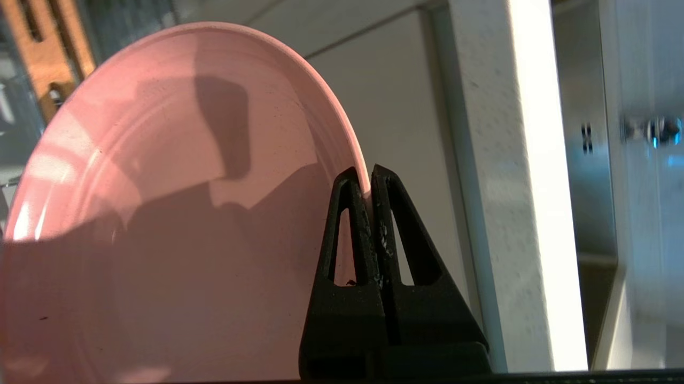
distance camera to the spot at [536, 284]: 27.5 centimeters
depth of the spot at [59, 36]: 27.5 centimeters
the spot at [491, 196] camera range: 28.2 centimeters
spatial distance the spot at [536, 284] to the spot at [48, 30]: 43.6 centimeters
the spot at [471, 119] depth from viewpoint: 27.5 centimeters
